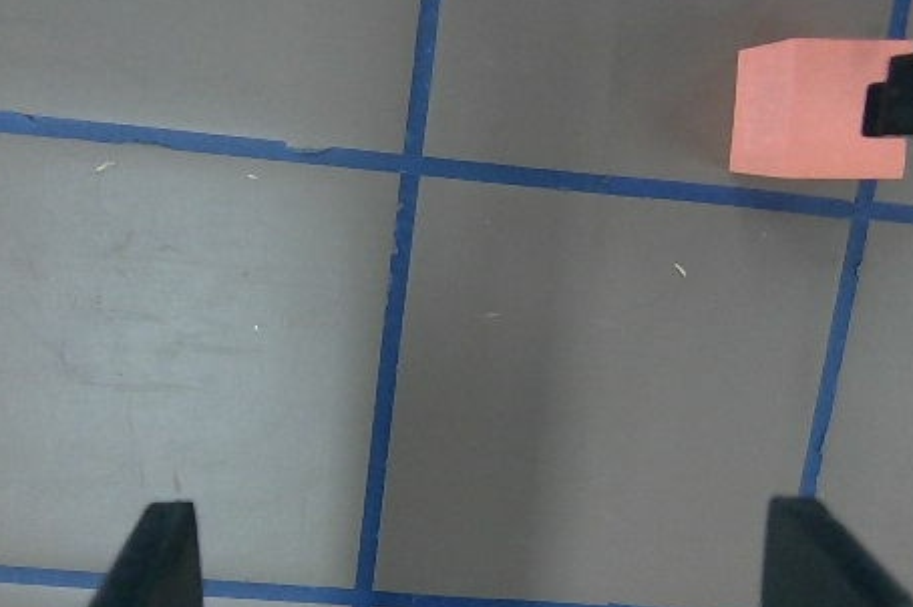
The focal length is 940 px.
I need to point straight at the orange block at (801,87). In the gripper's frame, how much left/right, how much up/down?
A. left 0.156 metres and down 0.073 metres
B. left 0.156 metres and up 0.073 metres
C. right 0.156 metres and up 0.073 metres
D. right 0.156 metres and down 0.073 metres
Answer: C
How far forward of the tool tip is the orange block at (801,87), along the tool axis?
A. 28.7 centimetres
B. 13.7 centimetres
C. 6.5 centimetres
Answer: A
